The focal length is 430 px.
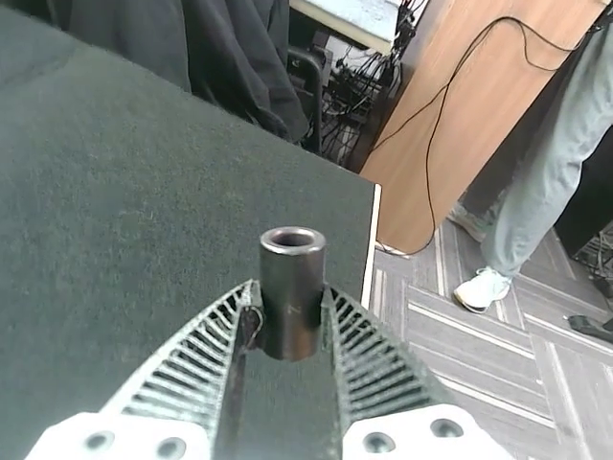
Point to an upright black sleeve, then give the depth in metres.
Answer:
(293,255), 0.119 metres

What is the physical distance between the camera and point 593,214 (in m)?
2.058

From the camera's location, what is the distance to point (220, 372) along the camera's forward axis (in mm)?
95

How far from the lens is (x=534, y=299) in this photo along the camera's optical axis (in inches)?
66.35

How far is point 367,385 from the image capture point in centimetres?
9.1

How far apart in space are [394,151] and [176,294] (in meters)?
1.227

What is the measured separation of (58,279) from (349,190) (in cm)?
25.6

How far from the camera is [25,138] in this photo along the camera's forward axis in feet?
0.990

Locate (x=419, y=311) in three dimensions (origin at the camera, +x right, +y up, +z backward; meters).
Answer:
(0.364, -0.276, -1.380)

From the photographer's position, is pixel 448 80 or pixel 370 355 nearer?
pixel 370 355

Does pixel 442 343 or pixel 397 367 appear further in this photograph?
pixel 442 343

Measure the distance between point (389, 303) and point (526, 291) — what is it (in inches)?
27.23

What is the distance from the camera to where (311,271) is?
123mm

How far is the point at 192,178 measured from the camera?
1.108 ft

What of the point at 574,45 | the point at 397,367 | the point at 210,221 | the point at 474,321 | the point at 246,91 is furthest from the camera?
the point at 474,321

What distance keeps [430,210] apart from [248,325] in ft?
4.767

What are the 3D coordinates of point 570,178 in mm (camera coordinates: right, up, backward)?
(855, 148, -1403)

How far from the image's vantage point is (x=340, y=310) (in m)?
0.118
